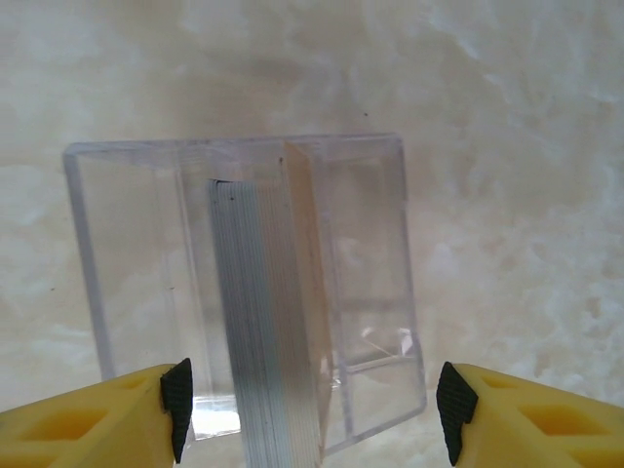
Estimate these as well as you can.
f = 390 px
What's the depth of the spot at pixel (161, 273) in this frame in cm? No need to be exact. Format: JSON
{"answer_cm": 16}
How far from the camera would you say the spot at pixel (586, 199) is in cm? No need to be exact. Format: JSON
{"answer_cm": 22}
What distance is the spot at pixel (250, 125) from the camera at in cm? No need to be exact. Format: JSON
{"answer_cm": 16}
How far into the scene is the spot at pixel (191, 117), counting from the camera in cm? No need to be exact. Format: JSON
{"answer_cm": 16}
In terms of depth, which comes first from the camera: the spot at pixel (591, 19) or the spot at pixel (228, 400)? Format: JSON
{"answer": "spot at pixel (228, 400)"}
